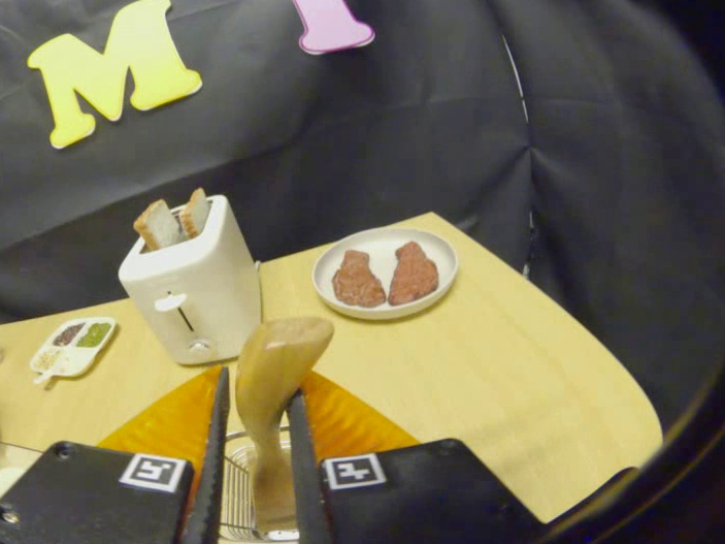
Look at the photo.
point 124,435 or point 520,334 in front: point 124,435
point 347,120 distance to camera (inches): 24.6
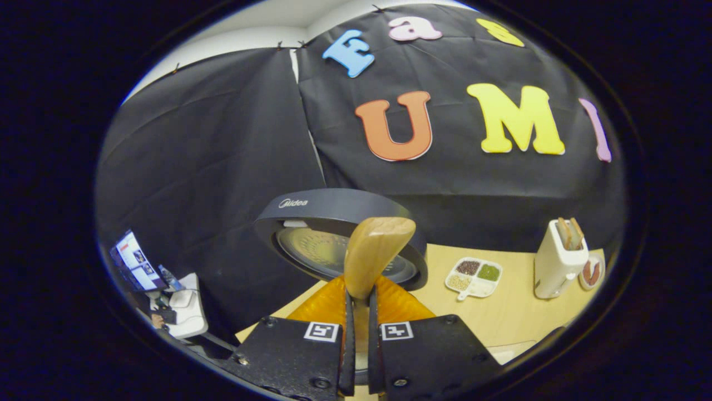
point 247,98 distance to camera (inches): 27.7
